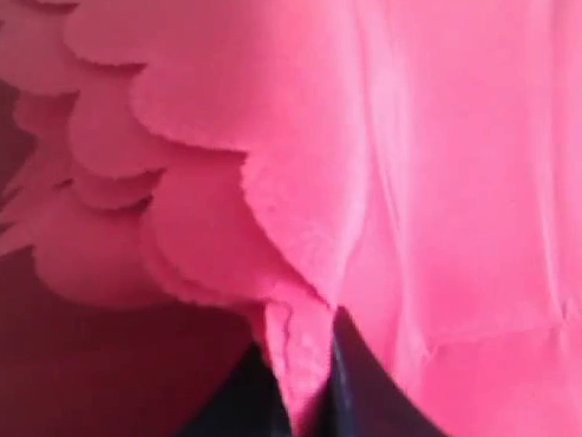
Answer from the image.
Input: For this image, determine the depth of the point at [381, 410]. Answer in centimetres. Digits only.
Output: 8.0
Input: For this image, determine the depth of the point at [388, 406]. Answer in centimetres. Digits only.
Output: 8.1
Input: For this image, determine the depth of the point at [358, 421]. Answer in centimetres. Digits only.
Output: 7.7
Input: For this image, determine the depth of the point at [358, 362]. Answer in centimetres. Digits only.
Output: 9.3
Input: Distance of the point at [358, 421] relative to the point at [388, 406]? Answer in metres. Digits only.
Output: 0.006
